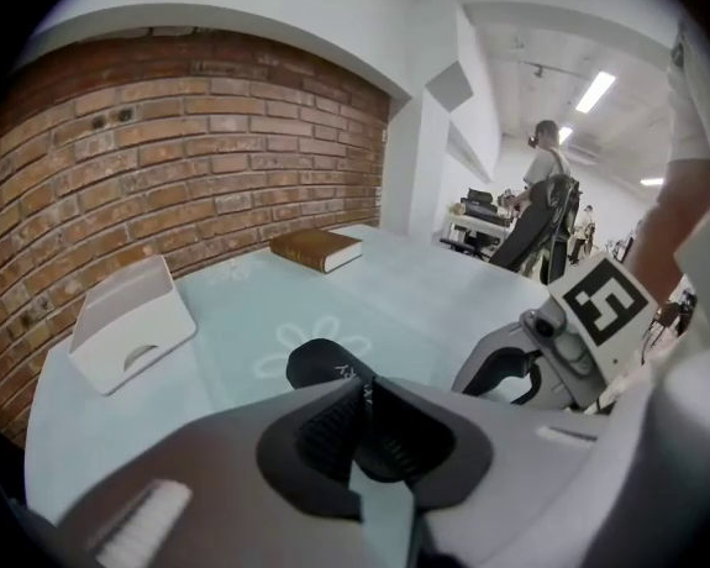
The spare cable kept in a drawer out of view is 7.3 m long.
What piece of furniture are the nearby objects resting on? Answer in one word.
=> Table
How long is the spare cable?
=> 7.3 m
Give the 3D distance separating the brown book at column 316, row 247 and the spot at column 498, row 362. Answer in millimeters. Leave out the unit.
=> 417
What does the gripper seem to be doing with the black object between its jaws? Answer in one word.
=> Grasping
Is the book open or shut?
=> It's shut
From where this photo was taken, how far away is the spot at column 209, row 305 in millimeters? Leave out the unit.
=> 309
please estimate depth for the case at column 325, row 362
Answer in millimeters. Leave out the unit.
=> 167
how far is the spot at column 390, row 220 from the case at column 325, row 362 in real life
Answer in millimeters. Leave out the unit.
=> 989
